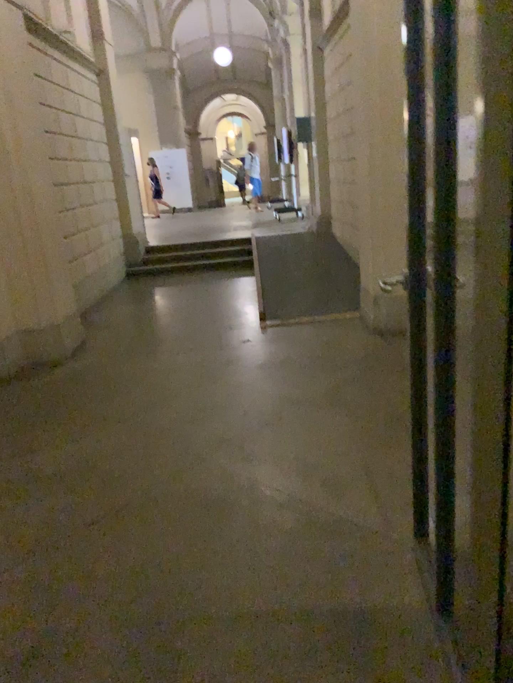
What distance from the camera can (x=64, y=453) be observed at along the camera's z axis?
124 inches

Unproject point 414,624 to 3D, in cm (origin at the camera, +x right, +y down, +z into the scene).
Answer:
(49, 90, 175)

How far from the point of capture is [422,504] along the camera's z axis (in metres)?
1.87

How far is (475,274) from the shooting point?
1.09 m

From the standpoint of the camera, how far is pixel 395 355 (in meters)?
4.24

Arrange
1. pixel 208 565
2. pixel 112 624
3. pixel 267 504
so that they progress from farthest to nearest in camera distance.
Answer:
pixel 267 504
pixel 208 565
pixel 112 624

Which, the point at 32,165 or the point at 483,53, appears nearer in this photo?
the point at 483,53

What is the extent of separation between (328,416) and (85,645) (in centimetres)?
186

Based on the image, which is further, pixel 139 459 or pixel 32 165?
pixel 32 165

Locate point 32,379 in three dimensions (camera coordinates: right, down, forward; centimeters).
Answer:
(-175, 35, 445)

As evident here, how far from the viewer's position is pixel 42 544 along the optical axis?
2379 millimetres

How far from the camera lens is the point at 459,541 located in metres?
1.28

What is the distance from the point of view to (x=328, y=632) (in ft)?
5.86

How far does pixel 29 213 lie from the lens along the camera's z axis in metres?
4.62

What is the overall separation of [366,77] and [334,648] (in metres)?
4.18

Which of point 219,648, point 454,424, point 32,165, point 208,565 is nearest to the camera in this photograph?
point 454,424

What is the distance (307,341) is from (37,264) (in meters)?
2.39

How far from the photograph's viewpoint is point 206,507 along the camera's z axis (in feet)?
8.29

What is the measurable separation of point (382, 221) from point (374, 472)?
8.18 feet

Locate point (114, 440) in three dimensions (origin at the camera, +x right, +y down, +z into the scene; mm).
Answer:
(-806, 611, 3258)

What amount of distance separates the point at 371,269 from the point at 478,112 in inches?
152

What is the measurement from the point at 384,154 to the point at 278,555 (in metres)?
3.31

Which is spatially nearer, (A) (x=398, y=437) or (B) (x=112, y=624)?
(B) (x=112, y=624)
